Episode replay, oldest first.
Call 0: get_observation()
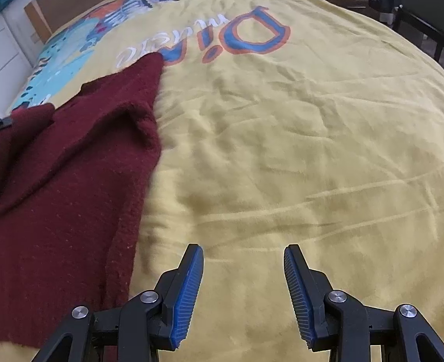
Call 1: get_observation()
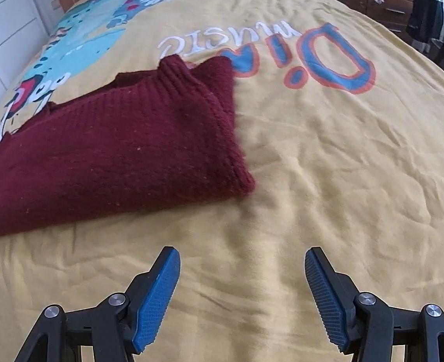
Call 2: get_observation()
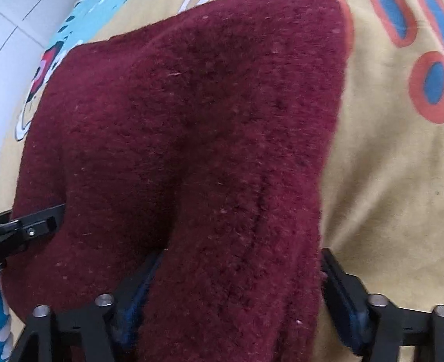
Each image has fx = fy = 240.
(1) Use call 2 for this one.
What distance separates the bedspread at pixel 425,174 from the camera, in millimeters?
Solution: about 79 mm
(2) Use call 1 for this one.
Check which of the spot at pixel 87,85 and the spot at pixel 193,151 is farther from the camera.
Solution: the spot at pixel 87,85
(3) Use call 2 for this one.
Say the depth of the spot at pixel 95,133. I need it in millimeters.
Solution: about 117 mm
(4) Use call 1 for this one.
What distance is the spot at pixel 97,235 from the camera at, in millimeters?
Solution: about 205 mm
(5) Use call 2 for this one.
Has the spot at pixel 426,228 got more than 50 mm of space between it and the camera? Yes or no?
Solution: yes
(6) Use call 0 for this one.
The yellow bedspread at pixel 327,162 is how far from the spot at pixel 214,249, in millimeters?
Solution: about 116 mm
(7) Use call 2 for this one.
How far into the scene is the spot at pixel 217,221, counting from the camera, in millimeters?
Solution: about 72 mm
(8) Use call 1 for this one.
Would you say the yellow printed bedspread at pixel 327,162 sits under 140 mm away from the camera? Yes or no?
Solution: no
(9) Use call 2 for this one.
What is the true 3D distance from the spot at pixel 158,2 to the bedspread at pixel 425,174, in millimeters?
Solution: about 336 mm
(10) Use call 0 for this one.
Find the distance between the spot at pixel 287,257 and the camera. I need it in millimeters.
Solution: about 102 mm
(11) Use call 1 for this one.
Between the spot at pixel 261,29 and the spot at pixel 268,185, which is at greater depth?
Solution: the spot at pixel 261,29
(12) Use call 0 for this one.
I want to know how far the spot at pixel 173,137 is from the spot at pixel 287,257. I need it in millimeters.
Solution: about 182 mm
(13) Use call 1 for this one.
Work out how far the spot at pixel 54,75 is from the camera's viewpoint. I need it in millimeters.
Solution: about 499 mm
